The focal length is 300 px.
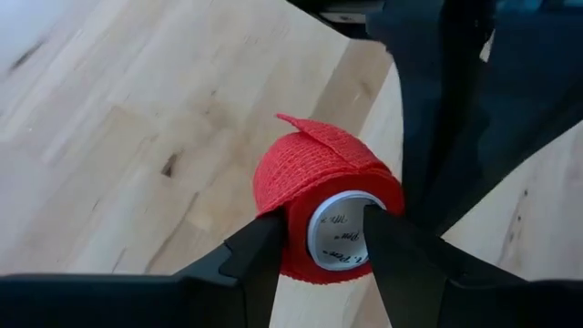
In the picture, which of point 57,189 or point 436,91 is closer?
point 436,91

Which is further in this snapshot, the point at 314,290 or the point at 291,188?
the point at 314,290

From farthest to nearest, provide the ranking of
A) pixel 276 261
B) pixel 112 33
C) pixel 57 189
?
pixel 112 33 → pixel 57 189 → pixel 276 261

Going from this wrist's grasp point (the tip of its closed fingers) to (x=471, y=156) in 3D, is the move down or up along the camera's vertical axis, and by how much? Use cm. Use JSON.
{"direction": "up", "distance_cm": 2.2}

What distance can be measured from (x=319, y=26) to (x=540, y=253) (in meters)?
0.296

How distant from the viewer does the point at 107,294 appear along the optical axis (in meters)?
0.034

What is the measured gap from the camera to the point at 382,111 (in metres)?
0.257

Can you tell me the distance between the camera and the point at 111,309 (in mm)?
35

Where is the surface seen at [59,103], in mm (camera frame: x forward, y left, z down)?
(194, 156, -42)

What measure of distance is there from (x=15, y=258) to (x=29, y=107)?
0.095 meters

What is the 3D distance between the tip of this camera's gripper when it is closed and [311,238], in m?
0.013

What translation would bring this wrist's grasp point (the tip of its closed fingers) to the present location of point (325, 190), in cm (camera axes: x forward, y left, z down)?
(-1.4, 0.0, -1.1)

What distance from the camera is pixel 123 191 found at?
0.196m

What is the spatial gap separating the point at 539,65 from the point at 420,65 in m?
0.032

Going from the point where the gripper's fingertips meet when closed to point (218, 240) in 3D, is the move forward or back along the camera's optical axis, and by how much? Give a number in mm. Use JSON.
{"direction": "forward", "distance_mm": 97}

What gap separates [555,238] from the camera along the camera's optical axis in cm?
28.6

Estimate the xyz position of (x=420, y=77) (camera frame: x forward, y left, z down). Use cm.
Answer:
(9.7, -4.2, -2.9)

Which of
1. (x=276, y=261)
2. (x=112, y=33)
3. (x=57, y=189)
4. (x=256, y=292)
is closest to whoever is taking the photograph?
(x=256, y=292)

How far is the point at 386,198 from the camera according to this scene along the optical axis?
0.102m

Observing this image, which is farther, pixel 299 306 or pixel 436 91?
pixel 299 306

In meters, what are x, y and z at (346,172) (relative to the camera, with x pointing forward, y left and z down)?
(0.096, -0.017, 0.002)

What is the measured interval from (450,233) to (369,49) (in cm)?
17.7

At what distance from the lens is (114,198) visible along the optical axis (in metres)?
0.194

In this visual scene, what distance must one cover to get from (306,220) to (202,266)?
0.043 metres

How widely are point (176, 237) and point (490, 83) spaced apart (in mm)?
193

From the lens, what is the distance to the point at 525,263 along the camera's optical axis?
272mm

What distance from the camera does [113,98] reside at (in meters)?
0.203
